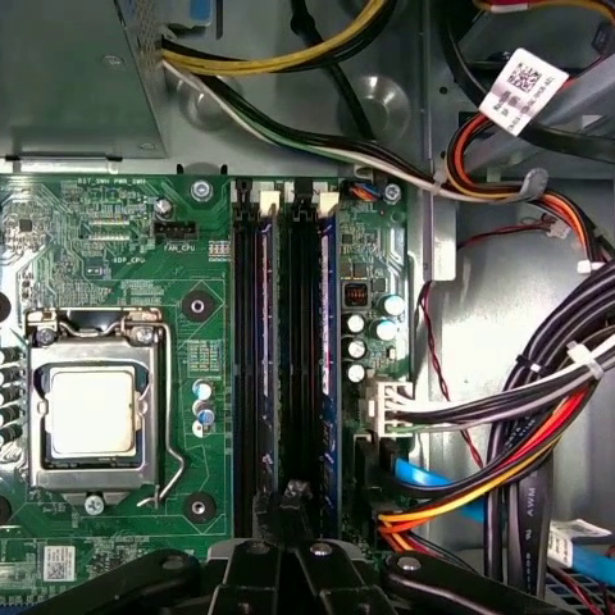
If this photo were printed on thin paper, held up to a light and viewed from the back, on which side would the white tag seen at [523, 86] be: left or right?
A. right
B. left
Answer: B.
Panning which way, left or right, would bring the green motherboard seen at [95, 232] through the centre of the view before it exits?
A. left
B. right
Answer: A.
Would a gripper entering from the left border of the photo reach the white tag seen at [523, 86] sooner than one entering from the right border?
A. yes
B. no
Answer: B.
